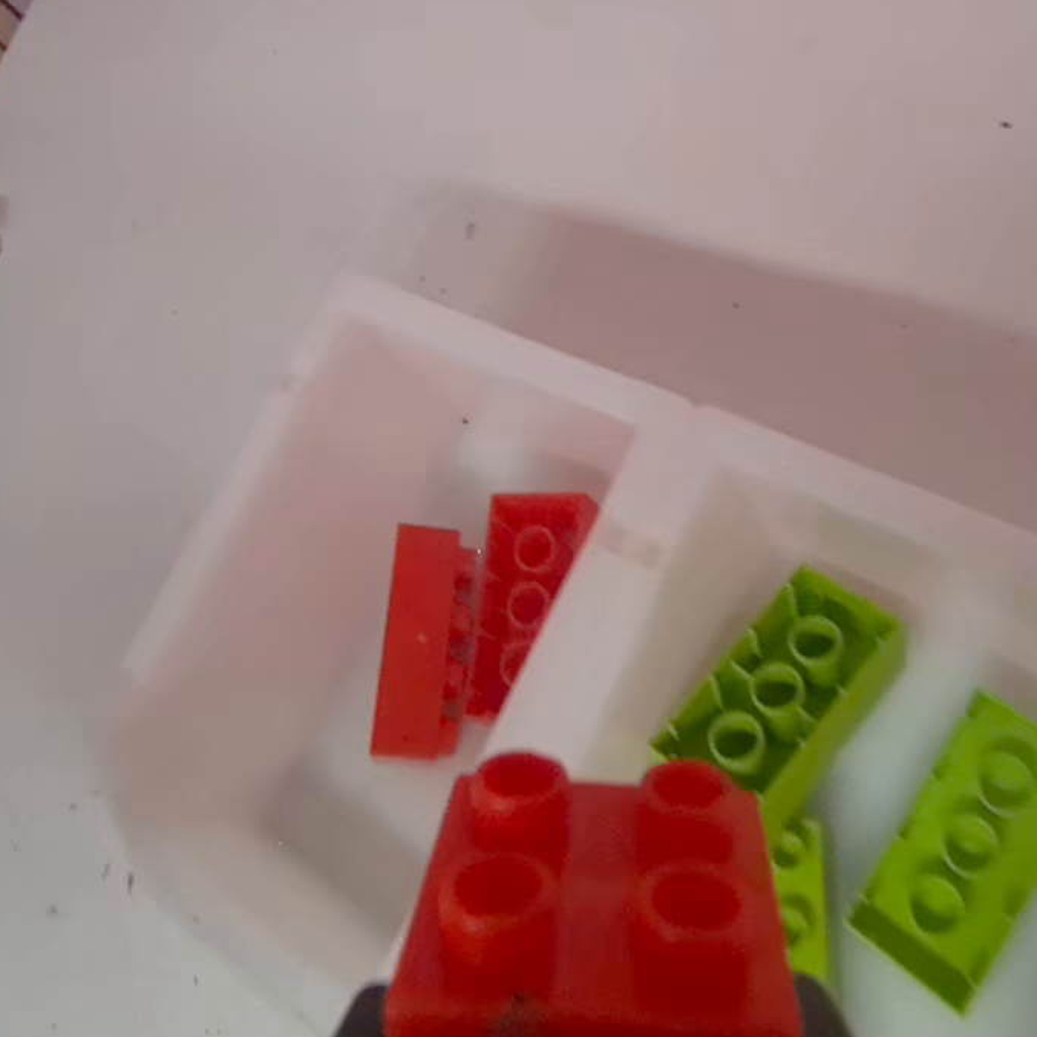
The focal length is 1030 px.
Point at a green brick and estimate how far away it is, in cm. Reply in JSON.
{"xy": [800, 679], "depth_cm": 25.5}
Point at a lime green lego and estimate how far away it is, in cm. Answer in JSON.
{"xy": [953, 884], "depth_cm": 24.2}
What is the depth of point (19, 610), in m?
0.417
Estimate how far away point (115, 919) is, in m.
0.350
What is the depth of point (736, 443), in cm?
23.2
